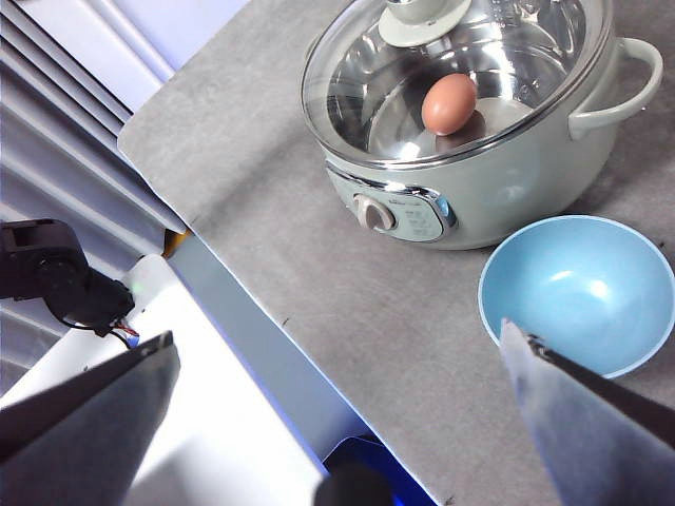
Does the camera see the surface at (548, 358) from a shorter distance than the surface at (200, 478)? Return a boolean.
true
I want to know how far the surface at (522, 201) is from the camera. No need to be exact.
approximately 347 mm
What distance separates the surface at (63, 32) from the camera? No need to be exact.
approximately 1203 mm
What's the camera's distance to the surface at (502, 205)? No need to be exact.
approximately 345 mm
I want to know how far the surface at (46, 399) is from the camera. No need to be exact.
approximately 89 mm
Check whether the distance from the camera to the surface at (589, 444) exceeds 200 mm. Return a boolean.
false
